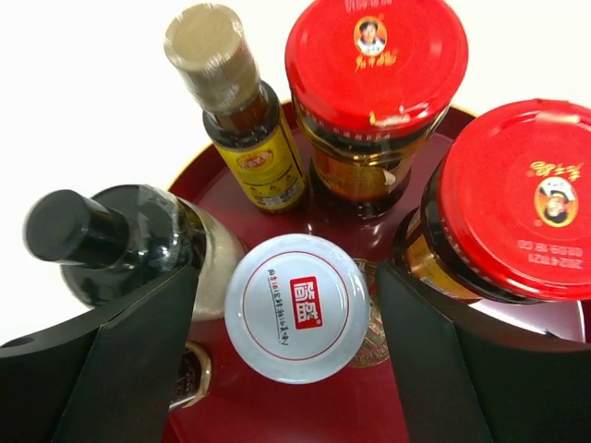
[request] What's the range from the camera to the white-lidded jar @ [297, 309], in millimetres? Just the number.
[reply] 150
[request] quick check: pixel [514, 127] or pixel [140, 218] closer to cam?
[reply] pixel [514, 127]
[request] how far is it the white-lidded jar @ [297, 309] to pixel [514, 127]
Report lengths in millimetres. Just the number.
[reply] 103
[request] Which is farther away in this picture, pixel [72, 362] or pixel [343, 397]?
[reply] pixel [343, 397]
[request] Camera-to-pixel [440, 134] range, in millimetres? Just the number.
[reply] 259
[request] Relative to the camera, is pixel [327, 255] farther off than pixel [37, 140]? Return a boolean.
[reply] false
